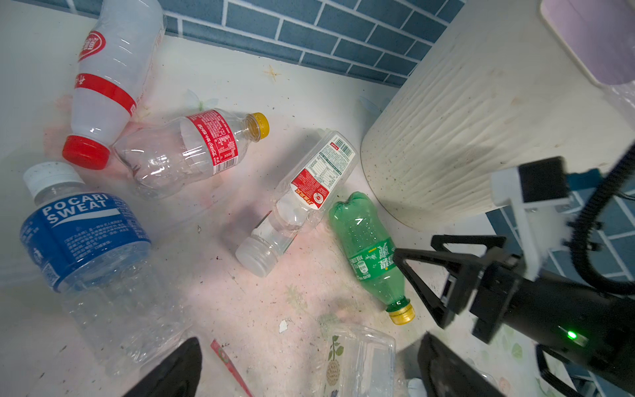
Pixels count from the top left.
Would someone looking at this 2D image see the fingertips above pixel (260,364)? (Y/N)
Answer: Y
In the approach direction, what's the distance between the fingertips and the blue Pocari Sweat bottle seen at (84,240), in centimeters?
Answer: about 6.6 cm
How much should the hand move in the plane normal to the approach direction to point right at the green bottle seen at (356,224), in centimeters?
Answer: right by 5.9 cm, down by 5.5 cm
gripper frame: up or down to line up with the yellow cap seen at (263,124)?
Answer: up
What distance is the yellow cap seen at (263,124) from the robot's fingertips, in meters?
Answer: about 0.247 m
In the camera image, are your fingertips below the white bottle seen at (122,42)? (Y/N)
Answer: Y
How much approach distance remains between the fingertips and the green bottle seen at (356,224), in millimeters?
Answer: about 188 mm
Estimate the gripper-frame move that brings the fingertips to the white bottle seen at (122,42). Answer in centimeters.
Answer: left by 19.4 cm, up by 13.2 cm, forward by 21.9 cm
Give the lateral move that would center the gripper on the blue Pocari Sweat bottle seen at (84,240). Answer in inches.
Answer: left by 6.1 in
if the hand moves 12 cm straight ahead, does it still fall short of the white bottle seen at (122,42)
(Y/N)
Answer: Y
